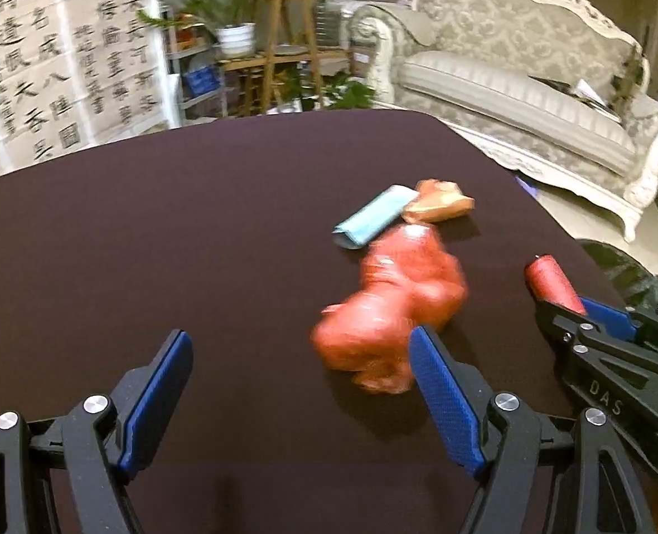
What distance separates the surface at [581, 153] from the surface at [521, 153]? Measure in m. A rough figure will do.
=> roughly 0.31 m
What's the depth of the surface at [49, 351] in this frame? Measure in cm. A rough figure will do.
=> roughly 14 cm
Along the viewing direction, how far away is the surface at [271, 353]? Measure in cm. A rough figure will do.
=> roughly 16 cm
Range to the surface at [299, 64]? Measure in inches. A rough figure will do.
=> roughly 52 in
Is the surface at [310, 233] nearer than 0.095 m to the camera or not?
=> no
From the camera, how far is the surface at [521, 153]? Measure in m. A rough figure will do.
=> roughly 1.39 m
